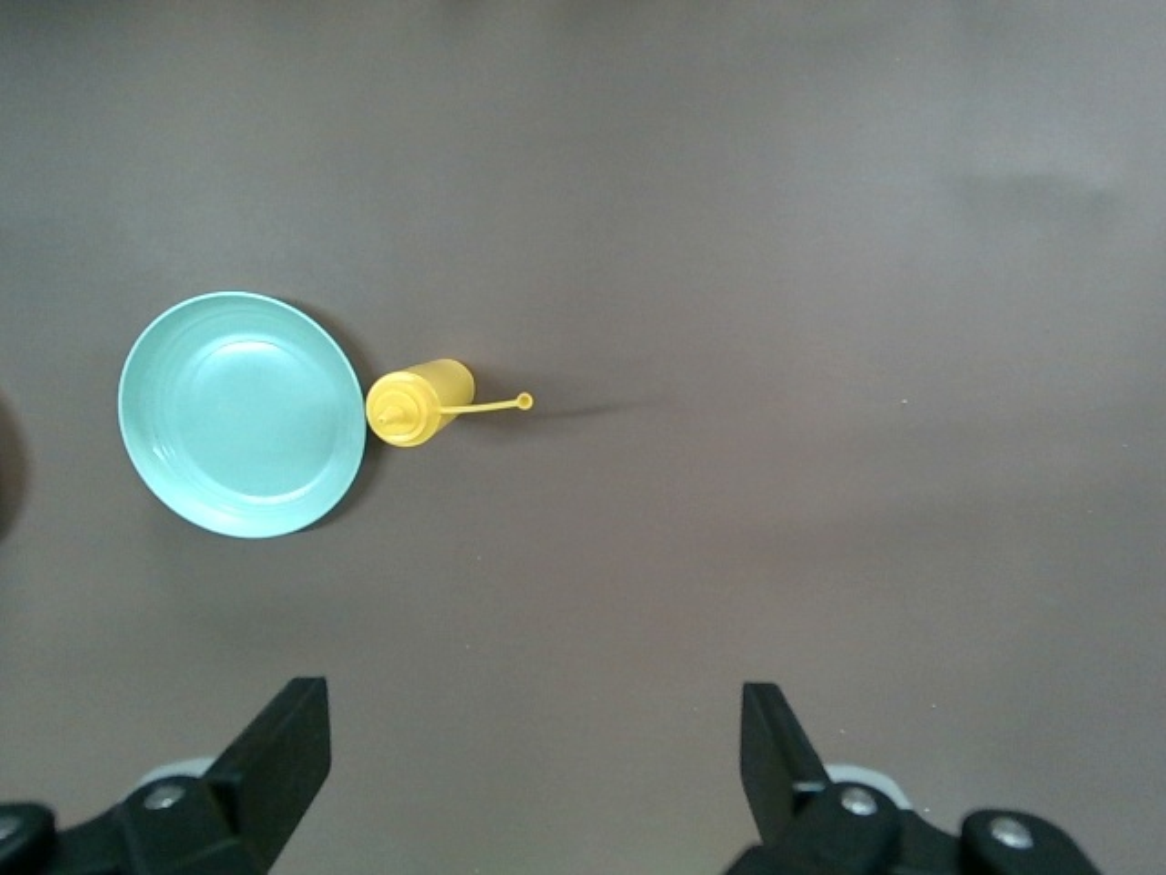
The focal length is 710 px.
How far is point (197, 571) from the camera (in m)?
0.611
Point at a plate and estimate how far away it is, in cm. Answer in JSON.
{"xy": [241, 401], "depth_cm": 57.8}
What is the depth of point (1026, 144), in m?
0.545
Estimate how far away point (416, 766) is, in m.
0.644
